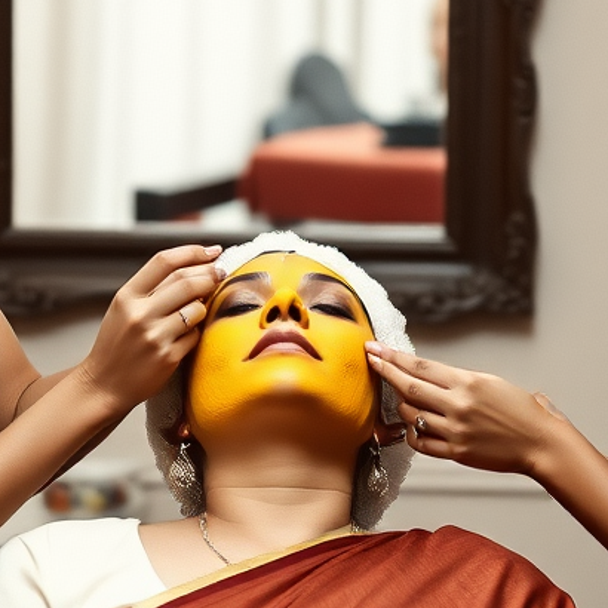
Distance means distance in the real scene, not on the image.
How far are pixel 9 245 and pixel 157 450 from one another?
1443 millimetres

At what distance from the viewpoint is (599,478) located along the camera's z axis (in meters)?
1.65

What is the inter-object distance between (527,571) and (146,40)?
1.85 metres

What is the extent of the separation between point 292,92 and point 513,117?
44 centimetres

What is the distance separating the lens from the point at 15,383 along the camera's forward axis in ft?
6.95

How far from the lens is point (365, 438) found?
1982 mm

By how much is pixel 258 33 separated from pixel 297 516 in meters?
1.65

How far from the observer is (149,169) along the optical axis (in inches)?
134

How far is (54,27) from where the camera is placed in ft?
11.1

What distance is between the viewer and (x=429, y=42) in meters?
3.34

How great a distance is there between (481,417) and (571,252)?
172cm

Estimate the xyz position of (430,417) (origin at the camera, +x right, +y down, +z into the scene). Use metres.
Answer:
(0.13, 0.12, 1.75)

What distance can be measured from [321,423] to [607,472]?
0.37 m

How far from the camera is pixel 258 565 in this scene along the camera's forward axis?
5.90ft

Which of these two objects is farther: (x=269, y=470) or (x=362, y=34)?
(x=362, y=34)

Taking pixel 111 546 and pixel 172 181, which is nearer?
pixel 111 546

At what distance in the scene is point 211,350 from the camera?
1.91 meters

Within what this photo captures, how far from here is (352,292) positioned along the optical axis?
2.00 meters

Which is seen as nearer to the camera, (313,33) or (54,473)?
(54,473)

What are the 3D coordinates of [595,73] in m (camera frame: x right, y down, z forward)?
(0.57, -0.46, 3.34)

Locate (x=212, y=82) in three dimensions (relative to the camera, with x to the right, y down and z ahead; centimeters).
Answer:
(-18, -44, 338)
